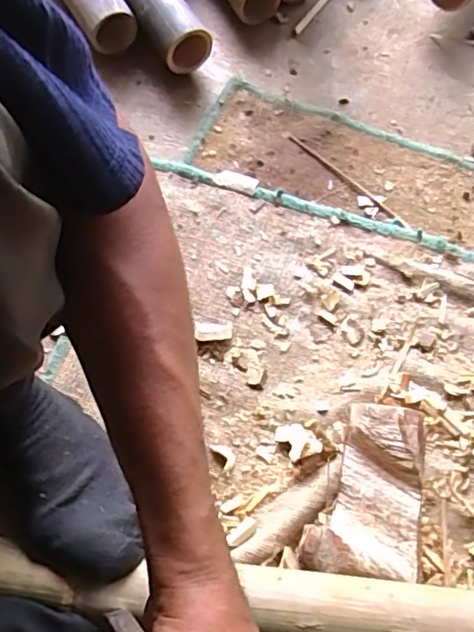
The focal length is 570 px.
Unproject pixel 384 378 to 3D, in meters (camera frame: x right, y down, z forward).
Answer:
(0.147, 0.060, 0.558)

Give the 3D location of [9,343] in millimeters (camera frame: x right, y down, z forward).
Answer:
(-94, 11, 247)

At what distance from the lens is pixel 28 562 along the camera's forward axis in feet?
1.477

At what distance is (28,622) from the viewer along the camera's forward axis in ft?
1.394

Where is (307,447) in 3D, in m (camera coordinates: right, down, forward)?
(0.067, 0.118, 0.523)

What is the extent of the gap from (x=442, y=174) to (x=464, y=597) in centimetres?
44.0

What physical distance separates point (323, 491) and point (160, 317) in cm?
28.9

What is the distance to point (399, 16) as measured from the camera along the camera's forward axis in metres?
0.735

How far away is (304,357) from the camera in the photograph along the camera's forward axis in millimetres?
569

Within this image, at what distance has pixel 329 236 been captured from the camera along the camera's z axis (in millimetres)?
613

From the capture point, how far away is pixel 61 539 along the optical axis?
0.441m

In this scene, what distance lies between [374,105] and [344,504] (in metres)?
0.462

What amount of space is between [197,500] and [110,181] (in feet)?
0.539

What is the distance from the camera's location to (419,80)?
0.696 m

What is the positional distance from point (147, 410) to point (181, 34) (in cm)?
49.6

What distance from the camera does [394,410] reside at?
486 millimetres

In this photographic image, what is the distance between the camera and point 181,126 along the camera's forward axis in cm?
66.5
